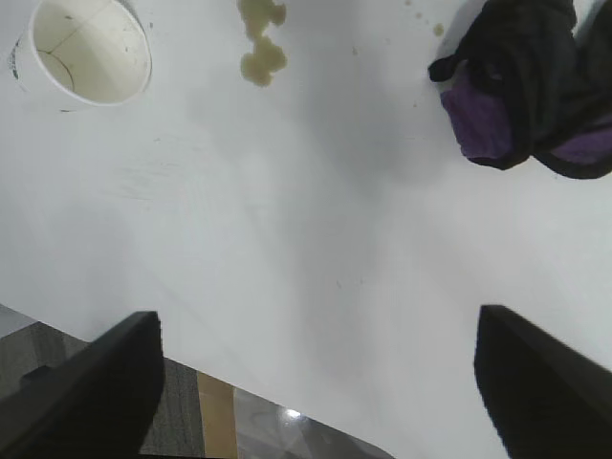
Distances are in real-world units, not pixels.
[INFO] direct distance the point at (531,54)–the point at (191,187): 27.2 cm.
[INFO] the point at (129,195) camera distance: 44.1 cm.
[INFO] camera depth of the point at (198,272): 42.0 cm.
[INFO] farther from lens, the point at (191,187) or the point at (531,54): The point at (191,187).
[INFO] the point at (198,272) to the point at (129,195) dist: 9.6 cm.
